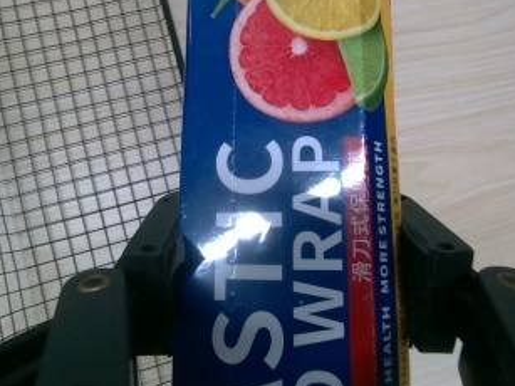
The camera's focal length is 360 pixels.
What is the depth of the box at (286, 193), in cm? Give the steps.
Actual span ≈ 4.2 cm
Edge pixels: (182, 193), (398, 193)
Span in pixels = 398 - 182 = 216 px
Distance = focal length · actual span / span in pixels = 360 · 4.2 / 216 = 7.0 cm
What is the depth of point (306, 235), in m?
0.068
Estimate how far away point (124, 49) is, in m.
0.275
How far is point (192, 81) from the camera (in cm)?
7.3
